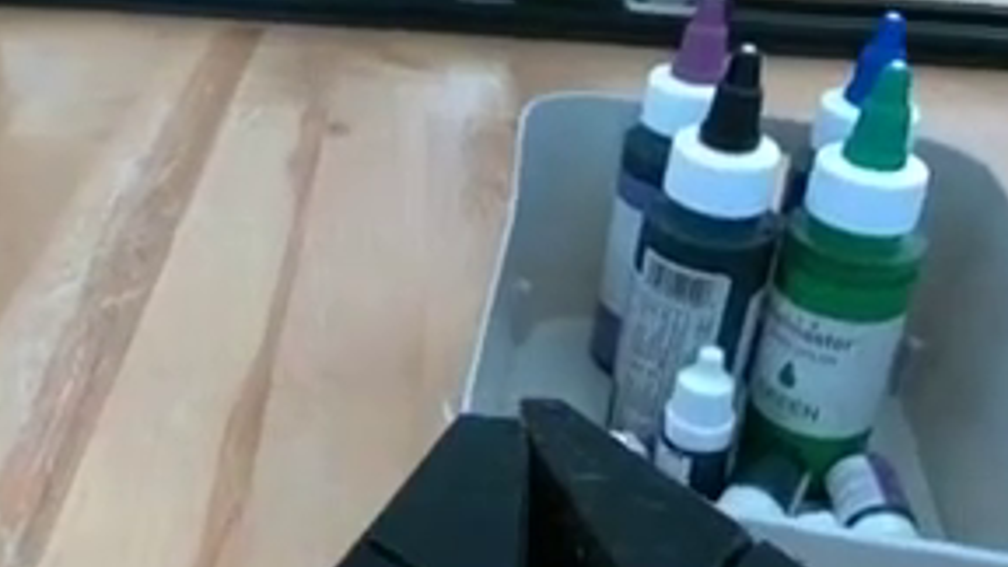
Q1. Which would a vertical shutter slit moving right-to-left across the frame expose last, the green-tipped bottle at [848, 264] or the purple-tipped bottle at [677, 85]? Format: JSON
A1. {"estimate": "the purple-tipped bottle"}

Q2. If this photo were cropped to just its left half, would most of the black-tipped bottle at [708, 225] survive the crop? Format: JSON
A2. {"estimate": "no"}

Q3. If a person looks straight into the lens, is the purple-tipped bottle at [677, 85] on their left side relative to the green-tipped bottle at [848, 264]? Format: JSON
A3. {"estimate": "no"}

